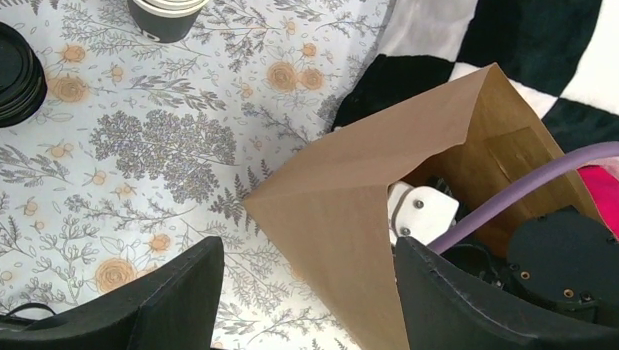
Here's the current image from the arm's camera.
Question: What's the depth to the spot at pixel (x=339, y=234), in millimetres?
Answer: Roughly 296 mm from the viewpoint.

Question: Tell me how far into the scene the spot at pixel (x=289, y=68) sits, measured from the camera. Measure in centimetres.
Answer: Roughly 55.6 cm from the viewpoint.

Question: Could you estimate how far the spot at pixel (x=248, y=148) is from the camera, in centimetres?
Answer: Somewhere near 52.4 cm.

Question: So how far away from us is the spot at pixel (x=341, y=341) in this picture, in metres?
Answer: Roughly 0.542 m from the viewpoint.

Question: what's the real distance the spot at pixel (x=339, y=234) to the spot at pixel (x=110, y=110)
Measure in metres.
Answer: The distance is about 0.314 m.

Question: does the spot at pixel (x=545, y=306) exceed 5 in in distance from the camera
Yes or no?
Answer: yes

